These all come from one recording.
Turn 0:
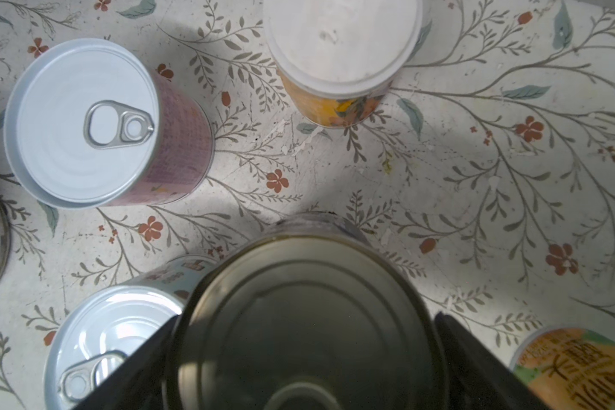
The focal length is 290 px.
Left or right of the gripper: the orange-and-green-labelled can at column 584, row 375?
right
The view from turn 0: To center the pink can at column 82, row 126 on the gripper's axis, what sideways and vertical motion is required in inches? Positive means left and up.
4.2, 1.7
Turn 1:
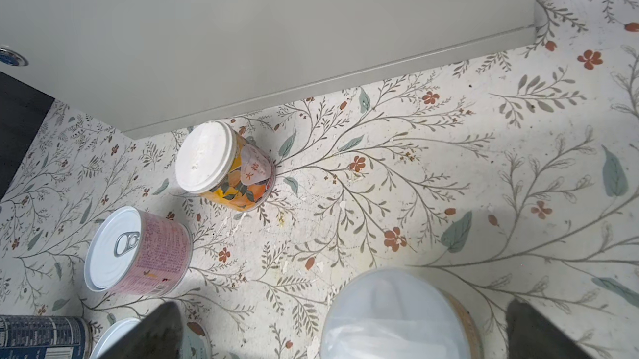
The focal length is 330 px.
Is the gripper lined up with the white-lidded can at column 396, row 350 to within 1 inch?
no
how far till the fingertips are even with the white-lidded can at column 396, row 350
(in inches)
1.5
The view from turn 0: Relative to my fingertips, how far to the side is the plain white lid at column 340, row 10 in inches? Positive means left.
-0.5
